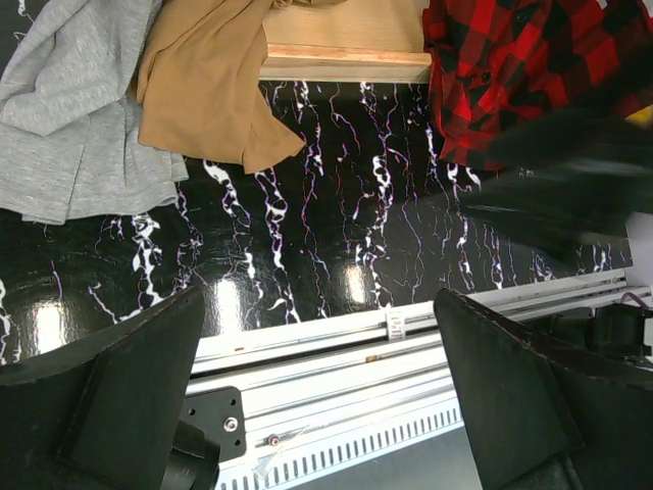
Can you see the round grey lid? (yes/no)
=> no
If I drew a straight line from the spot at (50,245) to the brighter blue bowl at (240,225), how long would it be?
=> not in frame
What is the true 3D distance from the spot at (89,43) to the spot at (254,389)?
=> 360 mm
